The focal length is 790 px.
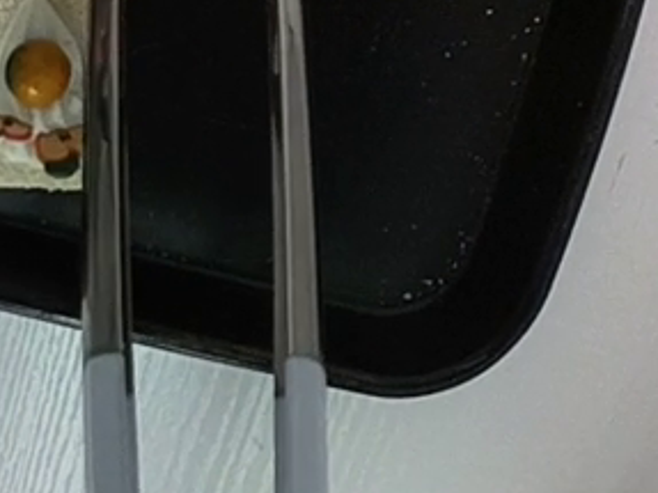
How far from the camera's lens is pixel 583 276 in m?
0.230

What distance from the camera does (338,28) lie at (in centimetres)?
19.5

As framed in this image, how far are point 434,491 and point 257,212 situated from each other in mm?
107

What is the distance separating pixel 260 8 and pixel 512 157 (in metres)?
0.078

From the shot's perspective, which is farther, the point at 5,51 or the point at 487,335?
the point at 487,335

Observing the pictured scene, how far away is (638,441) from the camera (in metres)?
0.253

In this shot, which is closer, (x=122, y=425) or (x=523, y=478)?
(x=122, y=425)

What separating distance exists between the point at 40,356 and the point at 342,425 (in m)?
0.089

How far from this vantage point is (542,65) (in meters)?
0.206

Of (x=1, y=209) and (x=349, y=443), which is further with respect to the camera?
(x=349, y=443)

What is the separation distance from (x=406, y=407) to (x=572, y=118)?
95mm

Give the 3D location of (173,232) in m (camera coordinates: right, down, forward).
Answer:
(-0.040, -0.004, 0.200)

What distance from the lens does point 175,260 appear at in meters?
0.202

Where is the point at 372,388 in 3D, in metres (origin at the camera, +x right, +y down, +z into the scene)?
(0.011, 0.036, 0.198)

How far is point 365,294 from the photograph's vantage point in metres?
0.216

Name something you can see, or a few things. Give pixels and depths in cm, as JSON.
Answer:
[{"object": "white cake", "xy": [37, 35], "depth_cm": 14.6}, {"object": "black tray", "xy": [560, 223], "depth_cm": 19.6}]

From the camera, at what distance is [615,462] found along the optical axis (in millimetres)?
253

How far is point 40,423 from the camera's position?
0.681ft
